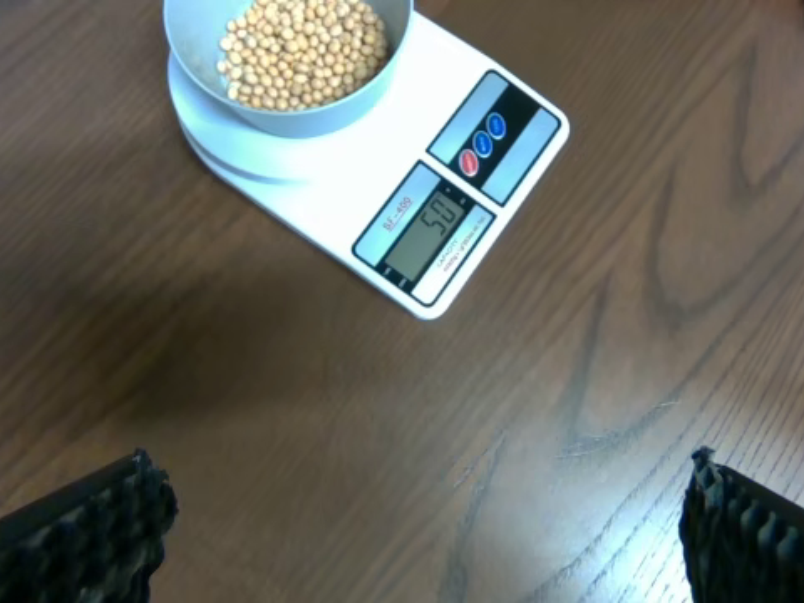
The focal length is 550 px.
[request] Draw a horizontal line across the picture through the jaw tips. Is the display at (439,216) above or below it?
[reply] Above
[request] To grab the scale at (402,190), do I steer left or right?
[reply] Left
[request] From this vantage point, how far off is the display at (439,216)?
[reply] Approximately 12.1in
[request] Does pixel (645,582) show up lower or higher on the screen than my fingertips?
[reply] Lower
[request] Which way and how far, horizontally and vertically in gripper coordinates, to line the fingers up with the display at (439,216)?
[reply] Right: 0.2in and down: 0.8in
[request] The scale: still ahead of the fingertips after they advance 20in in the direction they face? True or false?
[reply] False
